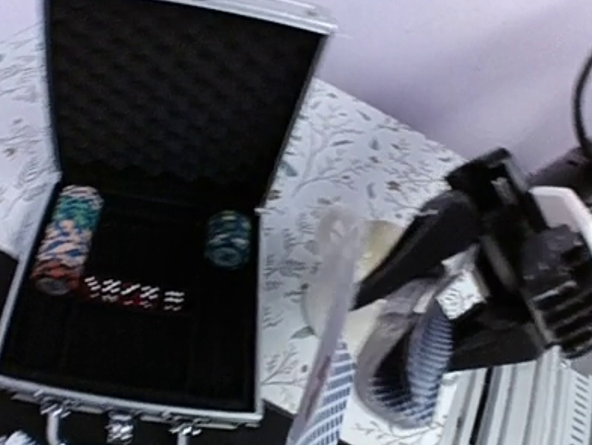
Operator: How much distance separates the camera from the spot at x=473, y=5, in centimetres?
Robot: Roughly 64.0 centimetres
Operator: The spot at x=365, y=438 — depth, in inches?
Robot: Roughly 15.7 inches
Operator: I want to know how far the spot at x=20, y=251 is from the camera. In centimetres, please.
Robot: Roughly 41.5 centimetres
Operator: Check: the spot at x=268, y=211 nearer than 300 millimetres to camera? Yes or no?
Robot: No
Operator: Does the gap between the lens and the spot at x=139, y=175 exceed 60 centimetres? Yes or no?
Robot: No
